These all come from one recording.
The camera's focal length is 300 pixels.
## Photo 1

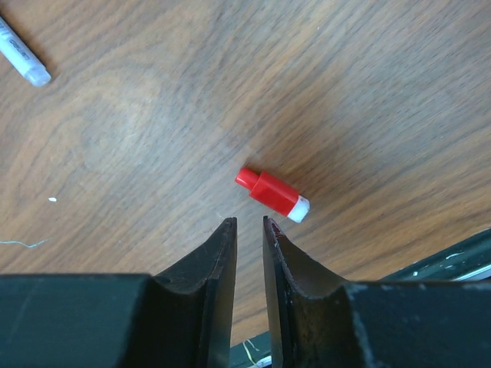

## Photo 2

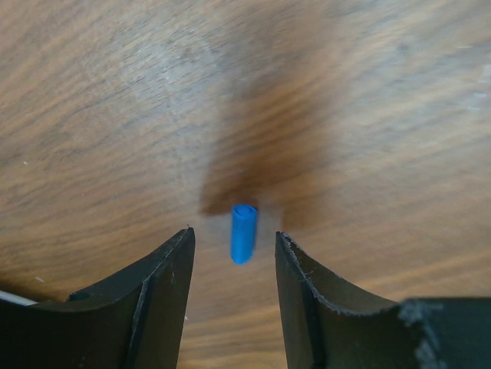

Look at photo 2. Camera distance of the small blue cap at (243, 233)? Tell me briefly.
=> The small blue cap at (243, 233) sits about 15.1 cm away.
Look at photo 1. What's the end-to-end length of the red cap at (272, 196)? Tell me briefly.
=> Around 4.2 cm long.
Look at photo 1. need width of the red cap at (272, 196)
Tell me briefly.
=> Around 1.6 cm, I'd say.
